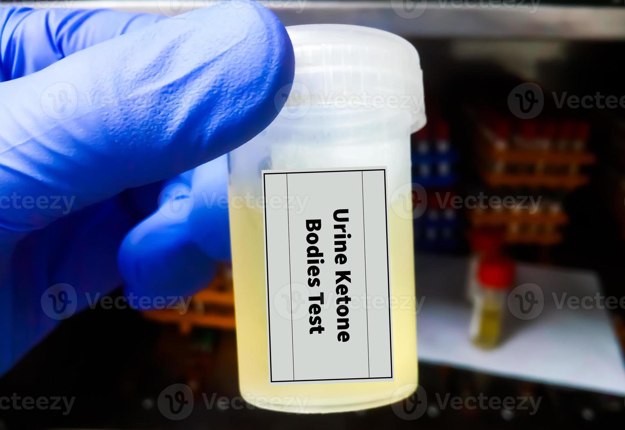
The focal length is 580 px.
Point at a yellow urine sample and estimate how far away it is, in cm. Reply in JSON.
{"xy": [259, 331], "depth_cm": 11.1}
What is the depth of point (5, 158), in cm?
11.3
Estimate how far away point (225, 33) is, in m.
0.105
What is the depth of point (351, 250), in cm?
10.8
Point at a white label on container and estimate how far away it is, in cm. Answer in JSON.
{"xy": [328, 276], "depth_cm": 10.8}
